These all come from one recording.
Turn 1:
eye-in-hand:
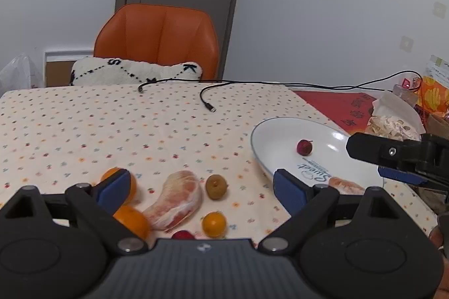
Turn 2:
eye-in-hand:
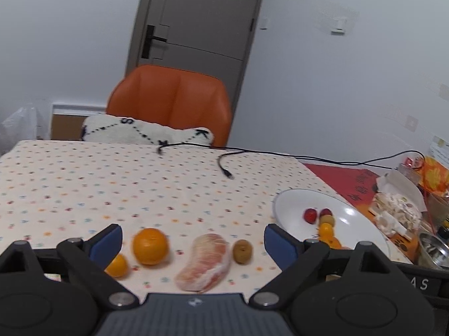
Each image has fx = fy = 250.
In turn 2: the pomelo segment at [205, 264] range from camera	23.8 centimeters
